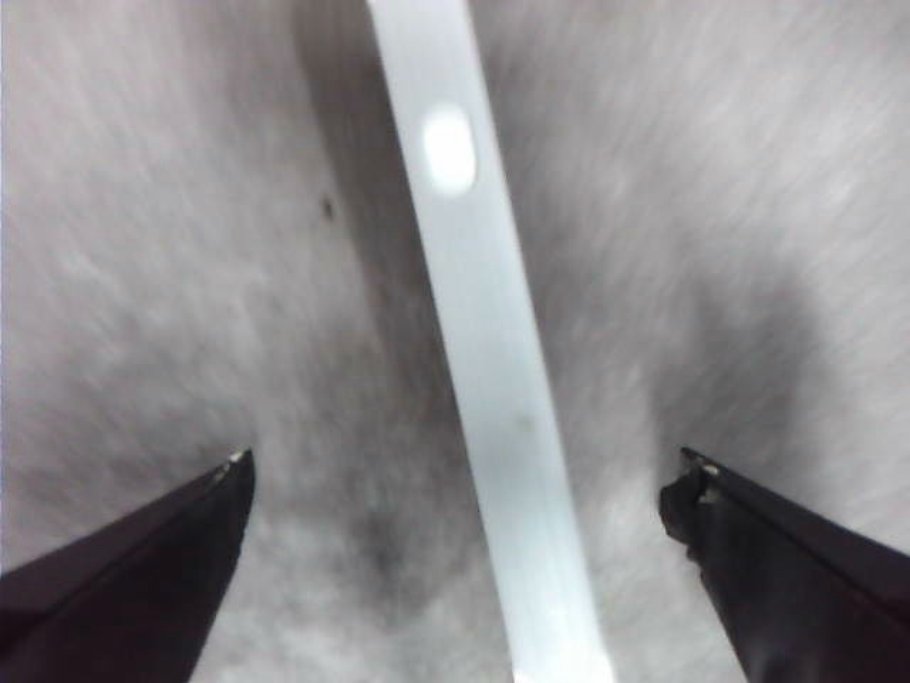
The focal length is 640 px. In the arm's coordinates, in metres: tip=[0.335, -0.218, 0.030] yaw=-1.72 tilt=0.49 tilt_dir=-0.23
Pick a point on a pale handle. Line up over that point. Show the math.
Pale handle: pixel (484, 357)
Going straight down, the gripper lands at: (468, 491)
Offset right in the picture ≈ 0.003 m
Offset up in the picture ≈ 0.028 m
Picture right, in the arm's axes = (cos(yaw), sin(yaw)) = (cos(-1.72), sin(-1.72)) = (-0.149, -0.989)
Picture up, in the arm's axes = (-sin(yaw), cos(yaw)) = (0.989, -0.149)
Move = offset right × picture right + offset up × picture up = 0.003 × (-0.149, -0.989) + 0.028 × (0.989, -0.149) = (0.027, -0.007) m
New position = tip + move = (0.335, -0.218) + (0.027, -0.007) = (0.362, -0.225) m
Distance to move = √(0.027² + (-0.007)²) = 0.028 m
Already lined up (within 0.02 m)? 0.028 ≥ 0.02, so no
